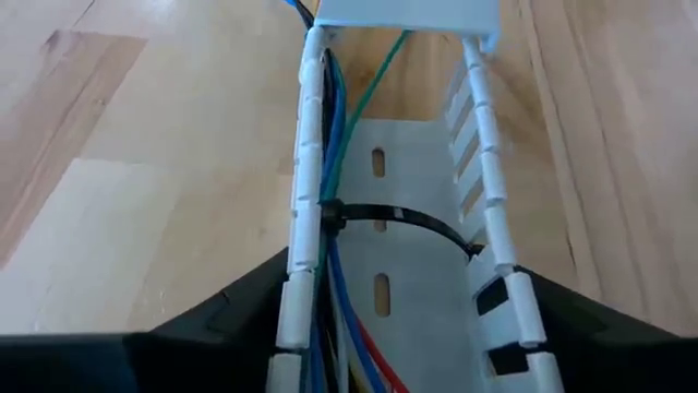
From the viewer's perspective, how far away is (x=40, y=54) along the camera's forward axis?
15.9 cm

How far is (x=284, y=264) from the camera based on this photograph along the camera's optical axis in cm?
8.8

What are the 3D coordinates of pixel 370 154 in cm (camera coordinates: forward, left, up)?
(13.0, -0.7, 1.7)

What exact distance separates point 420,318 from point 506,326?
2.6 cm

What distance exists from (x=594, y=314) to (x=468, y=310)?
40mm

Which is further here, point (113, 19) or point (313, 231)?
point (113, 19)

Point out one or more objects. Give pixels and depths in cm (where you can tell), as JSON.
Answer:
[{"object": "black ziptie", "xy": [413, 217], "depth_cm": 10.9}, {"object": "cables", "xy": [332, 236]}]

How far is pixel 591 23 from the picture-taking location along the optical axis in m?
0.180

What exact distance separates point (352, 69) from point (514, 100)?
0.237 ft

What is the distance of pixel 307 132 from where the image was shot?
87 millimetres

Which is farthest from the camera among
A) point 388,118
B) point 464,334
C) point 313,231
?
point 388,118

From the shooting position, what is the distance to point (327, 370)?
87 millimetres

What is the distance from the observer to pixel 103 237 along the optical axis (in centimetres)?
11.8

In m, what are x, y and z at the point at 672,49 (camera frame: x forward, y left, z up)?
(0.171, -0.157, 0.074)

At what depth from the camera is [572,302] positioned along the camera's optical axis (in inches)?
2.71

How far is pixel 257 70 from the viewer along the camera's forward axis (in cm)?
15.8

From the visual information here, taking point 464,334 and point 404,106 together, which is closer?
point 464,334

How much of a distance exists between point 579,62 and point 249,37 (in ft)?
0.517
